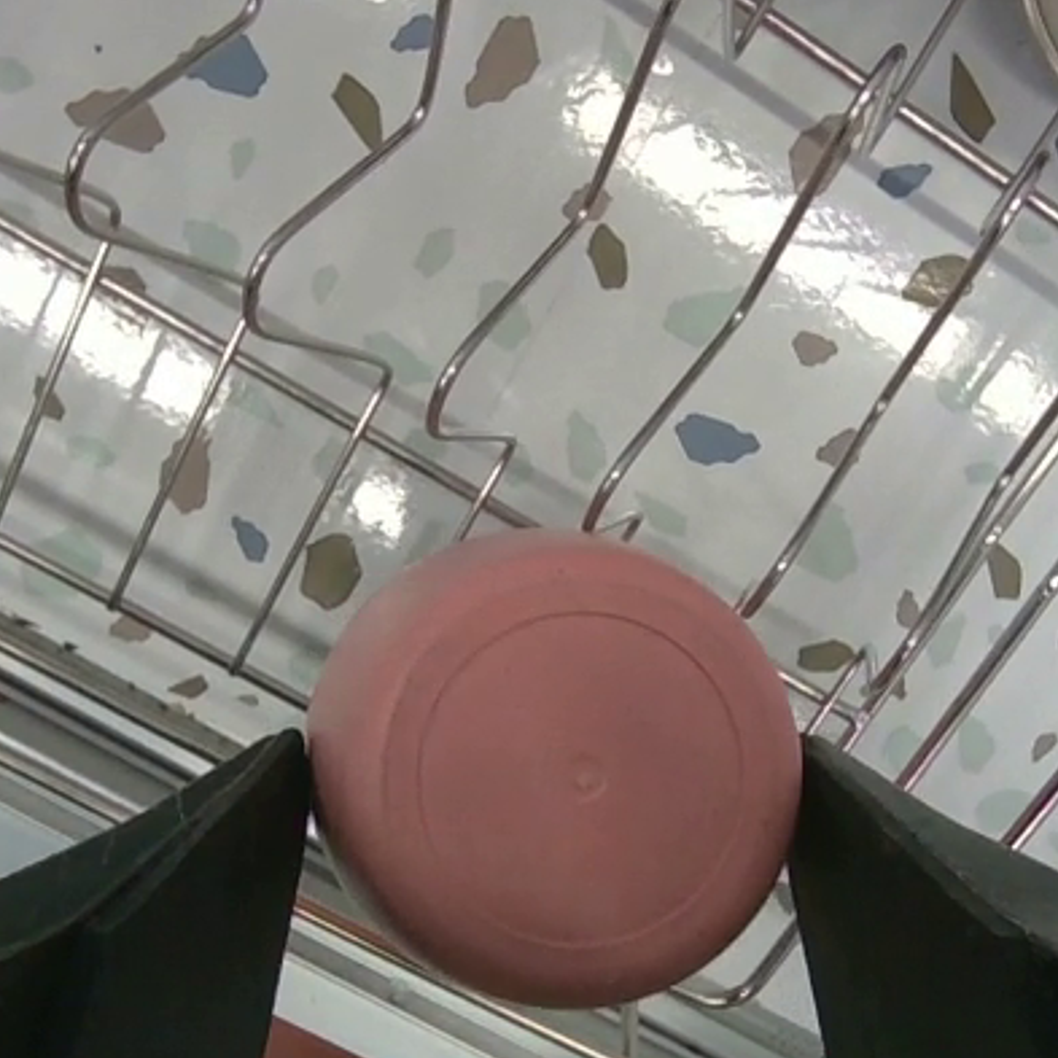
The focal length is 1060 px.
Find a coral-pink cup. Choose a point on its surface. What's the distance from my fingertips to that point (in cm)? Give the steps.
Where the fingertips would meet: at (541, 763), depth ≈ 14.9 cm
Coral-pink cup: at (558, 741), depth ≈ 12.2 cm
Forward = object depth − fingertip depth = 12.2 − 14.9 = -2.7 cm
Right of the fingertips ≈ 0.2 cm
Down from the fingertips ≈ -0.6 cm
Straight-line distance = √(forward² + right² + down²) = √((-2.7)² + 0.2² + (-0.6)²) = 2.8 cm
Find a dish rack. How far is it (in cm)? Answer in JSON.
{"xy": [95, 364], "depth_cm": 24.4}
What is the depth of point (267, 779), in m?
0.130
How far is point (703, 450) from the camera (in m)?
0.250
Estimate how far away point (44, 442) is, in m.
0.249
